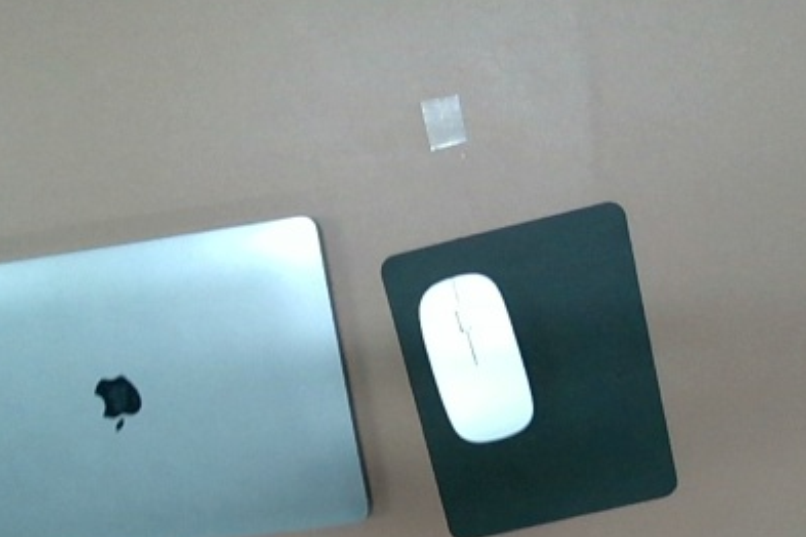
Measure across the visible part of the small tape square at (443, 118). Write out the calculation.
Actual size ≈ 3.3 cm
Endpoints: (439, 97), (449, 149)
Size in pixels = √((449 − 439)² + (149 − 97)²) = 53 px
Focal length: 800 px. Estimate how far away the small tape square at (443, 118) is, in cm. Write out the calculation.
Distance = focal length × actual size / size in pixels = 800 × 3.3 / 53 = 49.8 cm
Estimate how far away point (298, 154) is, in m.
0.507
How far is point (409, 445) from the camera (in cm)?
55.0
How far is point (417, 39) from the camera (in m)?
0.490
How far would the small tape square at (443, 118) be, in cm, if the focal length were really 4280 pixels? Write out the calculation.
Distance = focal length × actual size / size in pixels = 4280 × 3.3 / 53 = 266.5 cm
